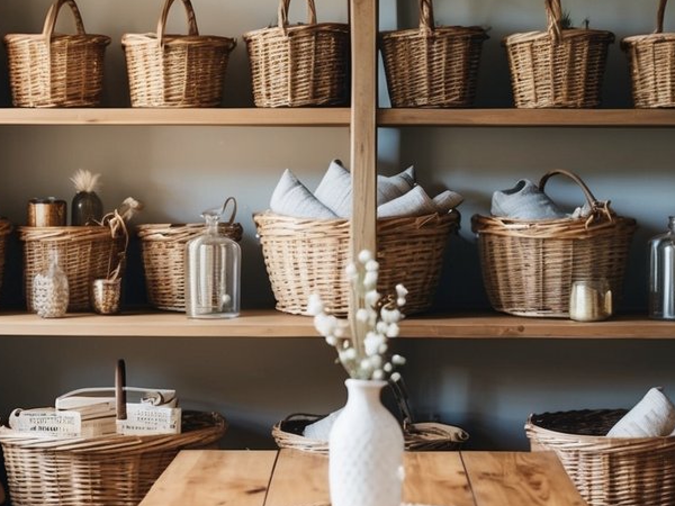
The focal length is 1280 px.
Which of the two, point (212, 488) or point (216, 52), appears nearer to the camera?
point (212, 488)

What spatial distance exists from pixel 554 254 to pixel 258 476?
129 cm

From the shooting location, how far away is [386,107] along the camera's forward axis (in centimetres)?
376

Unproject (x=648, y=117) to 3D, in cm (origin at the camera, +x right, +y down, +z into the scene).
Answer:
(84, -37, 344)

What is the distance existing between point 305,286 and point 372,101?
21.3 inches

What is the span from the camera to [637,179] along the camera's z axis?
12.8 feet

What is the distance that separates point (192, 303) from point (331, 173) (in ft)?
1.75

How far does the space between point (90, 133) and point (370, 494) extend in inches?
86.2

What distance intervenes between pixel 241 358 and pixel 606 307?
115 centimetres

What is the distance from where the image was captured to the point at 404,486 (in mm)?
2435

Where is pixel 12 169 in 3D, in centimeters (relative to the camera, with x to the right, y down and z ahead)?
(-100, -26, 395)

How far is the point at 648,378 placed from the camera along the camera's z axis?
3908 millimetres

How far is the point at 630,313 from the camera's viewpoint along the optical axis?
3.74m

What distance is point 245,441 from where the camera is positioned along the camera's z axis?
3.96 meters

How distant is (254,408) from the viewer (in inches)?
156

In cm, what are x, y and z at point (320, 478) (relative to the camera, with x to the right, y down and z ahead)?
(-3, 44, 253)

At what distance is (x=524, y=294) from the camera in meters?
3.54

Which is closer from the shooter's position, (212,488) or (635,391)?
(212,488)

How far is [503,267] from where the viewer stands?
356 cm

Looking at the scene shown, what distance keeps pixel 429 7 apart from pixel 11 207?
1438 mm
